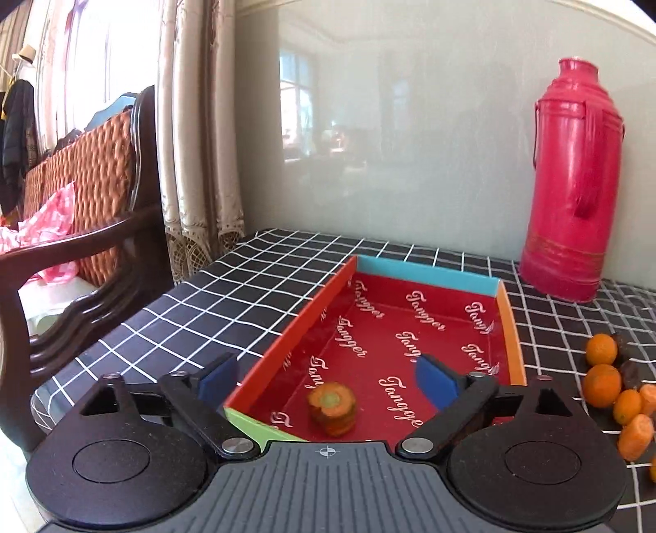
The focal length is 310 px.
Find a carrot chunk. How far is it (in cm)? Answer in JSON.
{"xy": [332, 408], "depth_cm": 18.6}
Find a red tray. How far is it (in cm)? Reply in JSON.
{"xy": [295, 332], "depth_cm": 22.0}
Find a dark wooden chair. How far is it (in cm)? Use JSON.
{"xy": [82, 246], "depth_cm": 44.3}
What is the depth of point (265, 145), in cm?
59.2
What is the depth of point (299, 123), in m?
0.55
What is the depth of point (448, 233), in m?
0.52
